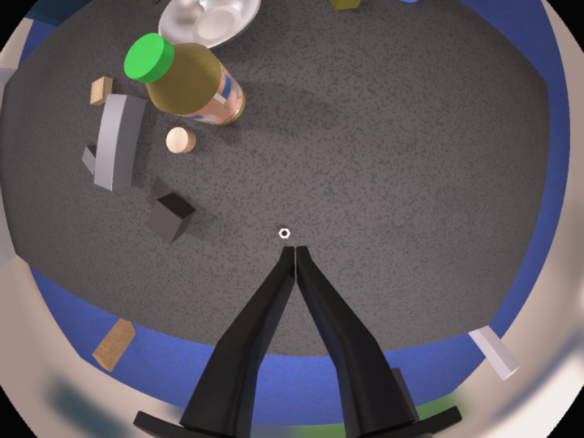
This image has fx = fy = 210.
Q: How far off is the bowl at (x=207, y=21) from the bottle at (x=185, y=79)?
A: ~7.7 in
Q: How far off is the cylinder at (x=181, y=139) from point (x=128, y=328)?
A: ~95.6 in
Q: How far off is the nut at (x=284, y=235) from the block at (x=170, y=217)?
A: ~5.7 in
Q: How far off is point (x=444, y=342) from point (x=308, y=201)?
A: ~111.7 in
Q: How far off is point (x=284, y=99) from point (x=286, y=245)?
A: ~7.4 in
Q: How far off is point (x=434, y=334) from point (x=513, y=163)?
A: ~16.6 in
